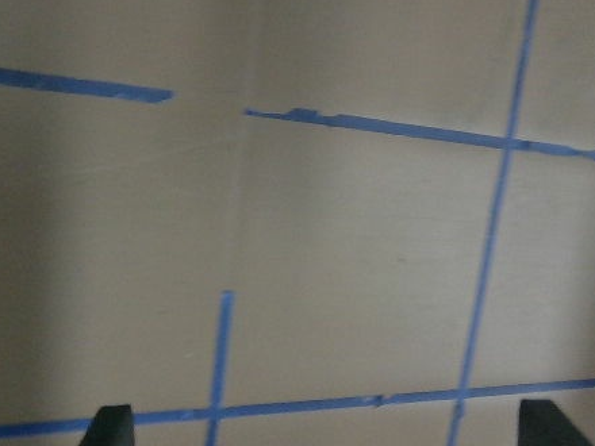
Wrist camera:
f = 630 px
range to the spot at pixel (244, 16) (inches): 16.4
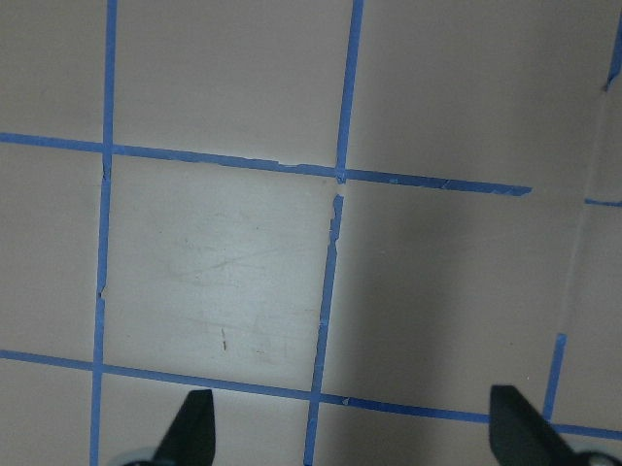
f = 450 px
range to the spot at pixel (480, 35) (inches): 16.5
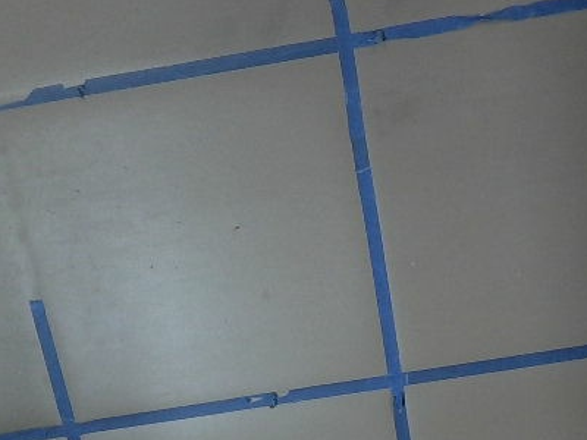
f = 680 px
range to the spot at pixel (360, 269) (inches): 18.8
